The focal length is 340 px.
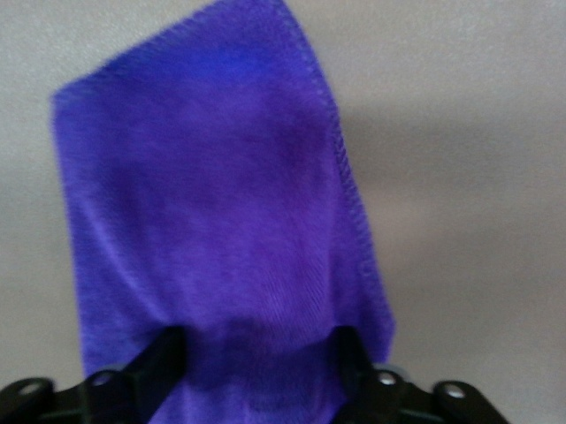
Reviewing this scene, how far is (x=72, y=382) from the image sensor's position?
6.07 inches

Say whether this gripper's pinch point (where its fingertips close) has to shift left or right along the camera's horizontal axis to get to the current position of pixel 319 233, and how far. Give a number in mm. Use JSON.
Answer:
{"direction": "right", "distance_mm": 24}

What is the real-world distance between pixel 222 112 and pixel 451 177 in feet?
0.29

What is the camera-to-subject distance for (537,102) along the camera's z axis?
12.1cm

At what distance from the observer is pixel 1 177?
0.415ft

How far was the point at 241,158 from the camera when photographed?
0.12m

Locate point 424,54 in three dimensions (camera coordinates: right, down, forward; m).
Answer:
(0.048, -0.055, 0.116)

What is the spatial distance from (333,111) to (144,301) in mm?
101

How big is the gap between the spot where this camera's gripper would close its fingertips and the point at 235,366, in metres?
0.03

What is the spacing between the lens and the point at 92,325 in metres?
0.14

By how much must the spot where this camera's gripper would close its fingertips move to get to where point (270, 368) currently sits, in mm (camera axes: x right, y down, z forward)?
(5, 3, -26)

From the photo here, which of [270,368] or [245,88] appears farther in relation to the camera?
[270,368]

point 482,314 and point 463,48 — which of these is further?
point 482,314

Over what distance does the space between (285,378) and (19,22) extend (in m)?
0.16

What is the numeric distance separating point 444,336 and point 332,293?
2.29 inches

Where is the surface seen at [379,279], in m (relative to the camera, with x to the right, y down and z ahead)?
(0.038, 0.027, 0.137)

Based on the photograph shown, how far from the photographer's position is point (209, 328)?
0.14 metres

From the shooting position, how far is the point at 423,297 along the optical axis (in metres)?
0.14

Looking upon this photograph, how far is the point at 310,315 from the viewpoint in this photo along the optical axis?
5.20 inches

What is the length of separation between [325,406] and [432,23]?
0.15 meters

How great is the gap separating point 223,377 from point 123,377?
1.70 inches

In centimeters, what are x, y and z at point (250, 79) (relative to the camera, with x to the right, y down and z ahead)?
(-1.2, -4.6, 11.6)

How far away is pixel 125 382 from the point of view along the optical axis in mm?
107

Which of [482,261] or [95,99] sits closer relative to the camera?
[95,99]

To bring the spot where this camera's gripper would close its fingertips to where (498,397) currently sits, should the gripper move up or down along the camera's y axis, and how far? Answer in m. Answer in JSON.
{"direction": "down", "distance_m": 0.027}
